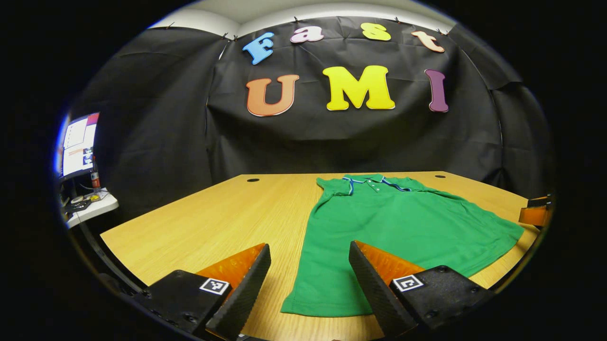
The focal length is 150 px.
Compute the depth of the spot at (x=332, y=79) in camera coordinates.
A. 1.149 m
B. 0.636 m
B

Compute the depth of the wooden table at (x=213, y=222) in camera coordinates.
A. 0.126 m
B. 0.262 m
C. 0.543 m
B

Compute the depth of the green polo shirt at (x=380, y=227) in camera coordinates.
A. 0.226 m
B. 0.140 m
A

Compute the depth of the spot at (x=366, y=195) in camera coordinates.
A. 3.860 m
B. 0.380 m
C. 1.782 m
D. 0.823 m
B

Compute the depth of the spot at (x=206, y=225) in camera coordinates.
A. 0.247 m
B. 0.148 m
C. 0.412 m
A

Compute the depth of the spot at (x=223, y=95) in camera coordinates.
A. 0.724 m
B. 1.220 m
A

